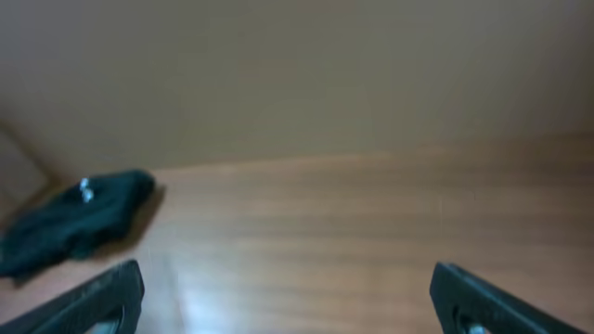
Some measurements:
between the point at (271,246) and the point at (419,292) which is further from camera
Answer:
point at (271,246)
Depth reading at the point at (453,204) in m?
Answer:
0.489
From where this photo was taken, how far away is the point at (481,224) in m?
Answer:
0.447
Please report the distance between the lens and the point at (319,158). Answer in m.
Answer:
0.680
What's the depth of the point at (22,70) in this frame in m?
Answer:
0.696
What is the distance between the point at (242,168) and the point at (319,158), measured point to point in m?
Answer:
0.187
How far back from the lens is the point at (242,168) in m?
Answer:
0.722
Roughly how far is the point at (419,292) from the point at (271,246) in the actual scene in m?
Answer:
0.239
